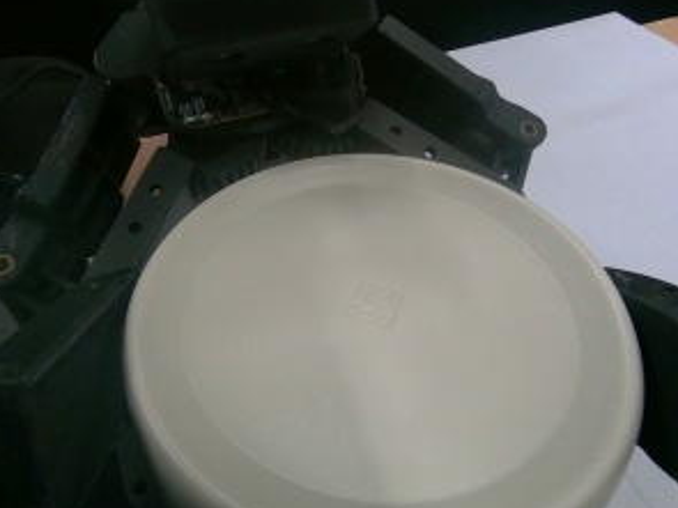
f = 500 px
which farther the spot at (472, 263) or the spot at (532, 56): the spot at (532, 56)
camera depth of the spot at (150, 336): 7 cm
measured depth of the spot at (157, 235): 11 cm
the spot at (603, 109) vs the spot at (79, 235) farther: the spot at (603, 109)
depth of the spot at (237, 93): 11 cm
